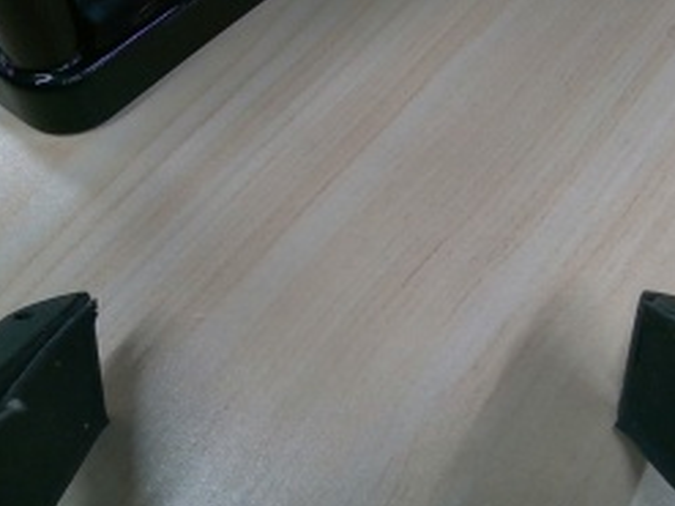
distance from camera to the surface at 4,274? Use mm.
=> 110 mm
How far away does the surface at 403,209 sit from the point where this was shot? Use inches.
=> 5 in
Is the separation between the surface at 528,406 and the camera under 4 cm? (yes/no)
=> No
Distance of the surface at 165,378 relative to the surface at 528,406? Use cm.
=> 6 cm
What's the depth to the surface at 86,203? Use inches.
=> 5 in
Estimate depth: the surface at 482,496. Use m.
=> 0.10 m
